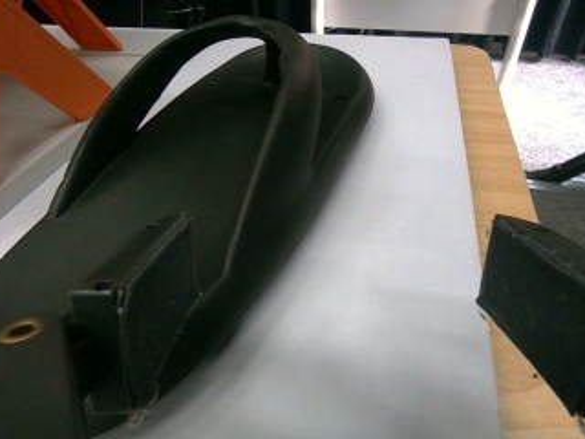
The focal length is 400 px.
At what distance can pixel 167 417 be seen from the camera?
12.3cm

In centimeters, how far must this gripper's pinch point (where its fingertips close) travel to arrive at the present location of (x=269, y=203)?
4.5

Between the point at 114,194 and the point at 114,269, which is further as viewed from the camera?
the point at 114,194

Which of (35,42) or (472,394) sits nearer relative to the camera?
(472,394)

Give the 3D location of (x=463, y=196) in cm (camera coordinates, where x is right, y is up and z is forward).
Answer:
(8.7, 1.2, 20.0)

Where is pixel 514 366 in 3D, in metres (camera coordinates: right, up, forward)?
(0.083, -0.055, 0.146)

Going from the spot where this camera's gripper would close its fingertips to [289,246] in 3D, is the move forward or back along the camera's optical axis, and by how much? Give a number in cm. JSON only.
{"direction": "forward", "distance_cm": 4.6}

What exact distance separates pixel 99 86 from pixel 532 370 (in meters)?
0.27

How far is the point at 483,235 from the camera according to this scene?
0.656ft

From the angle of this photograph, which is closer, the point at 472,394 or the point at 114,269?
the point at 114,269

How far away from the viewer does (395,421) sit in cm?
12.1

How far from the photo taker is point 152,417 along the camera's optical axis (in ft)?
0.41

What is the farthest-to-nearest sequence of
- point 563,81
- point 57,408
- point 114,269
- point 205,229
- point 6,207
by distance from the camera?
point 563,81 > point 6,207 > point 205,229 > point 114,269 > point 57,408

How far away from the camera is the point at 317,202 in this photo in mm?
173

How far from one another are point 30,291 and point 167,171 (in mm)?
75

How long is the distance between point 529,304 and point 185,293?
2.96 inches

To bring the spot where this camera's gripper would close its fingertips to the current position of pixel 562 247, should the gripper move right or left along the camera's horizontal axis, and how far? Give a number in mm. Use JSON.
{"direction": "right", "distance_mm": 44}

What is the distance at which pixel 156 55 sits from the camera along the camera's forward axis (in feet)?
0.64

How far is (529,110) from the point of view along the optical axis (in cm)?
142.6

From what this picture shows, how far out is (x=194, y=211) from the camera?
163mm

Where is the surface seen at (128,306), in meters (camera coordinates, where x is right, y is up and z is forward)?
(-0.027, -0.014, 0.065)

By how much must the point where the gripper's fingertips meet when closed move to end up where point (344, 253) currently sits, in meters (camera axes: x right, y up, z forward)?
(0.012, -0.006, 0.061)

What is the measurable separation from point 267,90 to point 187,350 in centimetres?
17.6

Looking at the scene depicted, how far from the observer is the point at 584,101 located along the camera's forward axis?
1.47 m

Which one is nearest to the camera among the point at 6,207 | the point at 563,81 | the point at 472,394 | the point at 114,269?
the point at 114,269

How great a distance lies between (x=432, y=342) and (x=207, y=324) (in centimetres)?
7.9

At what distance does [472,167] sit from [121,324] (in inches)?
9.11
